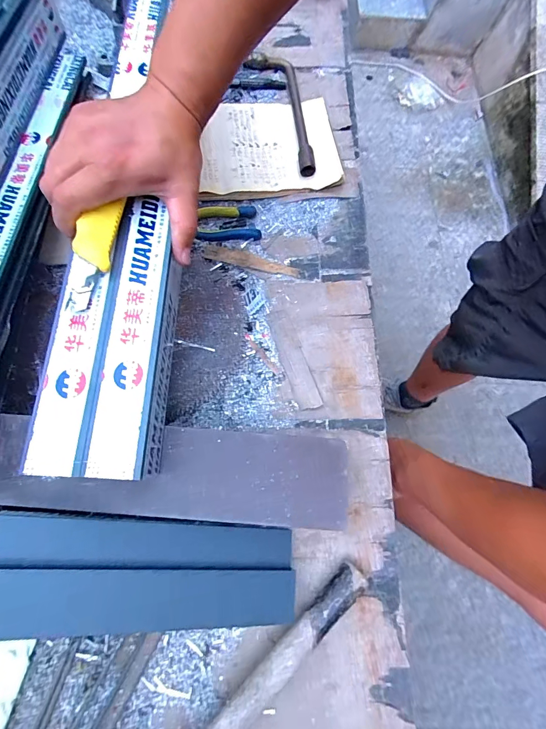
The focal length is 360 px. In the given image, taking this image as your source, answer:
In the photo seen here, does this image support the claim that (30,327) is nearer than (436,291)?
Yes

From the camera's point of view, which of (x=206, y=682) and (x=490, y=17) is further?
(x=490, y=17)

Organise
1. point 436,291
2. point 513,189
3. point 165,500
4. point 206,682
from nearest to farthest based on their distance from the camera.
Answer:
point 165,500 → point 206,682 → point 436,291 → point 513,189

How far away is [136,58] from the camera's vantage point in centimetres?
35.7

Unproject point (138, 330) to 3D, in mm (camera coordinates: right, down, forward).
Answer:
(-115, -30, 288)

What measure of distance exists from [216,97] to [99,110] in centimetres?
10.1

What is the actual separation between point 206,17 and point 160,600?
0.467 metres

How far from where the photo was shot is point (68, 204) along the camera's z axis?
0.860 ft

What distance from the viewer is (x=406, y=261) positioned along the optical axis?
4.367 ft

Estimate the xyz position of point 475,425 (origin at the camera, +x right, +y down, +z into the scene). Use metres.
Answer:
(0.625, 0.180, 1.201)

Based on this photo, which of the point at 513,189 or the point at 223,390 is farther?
the point at 513,189

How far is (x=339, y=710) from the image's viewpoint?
1.227 ft

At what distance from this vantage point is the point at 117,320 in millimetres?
287

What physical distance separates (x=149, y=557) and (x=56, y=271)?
390mm

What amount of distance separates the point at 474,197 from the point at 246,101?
4.184 ft

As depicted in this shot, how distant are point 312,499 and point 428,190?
1.486 metres

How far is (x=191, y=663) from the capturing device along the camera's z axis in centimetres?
38.2

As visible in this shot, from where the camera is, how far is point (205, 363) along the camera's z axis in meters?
0.452

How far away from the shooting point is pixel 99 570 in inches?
11.45

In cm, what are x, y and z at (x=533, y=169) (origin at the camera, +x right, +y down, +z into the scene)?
(93.4, -71.6, 132.0)

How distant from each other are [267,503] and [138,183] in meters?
0.304

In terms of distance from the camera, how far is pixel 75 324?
0.926 ft

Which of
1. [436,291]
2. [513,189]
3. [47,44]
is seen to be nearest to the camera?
[47,44]
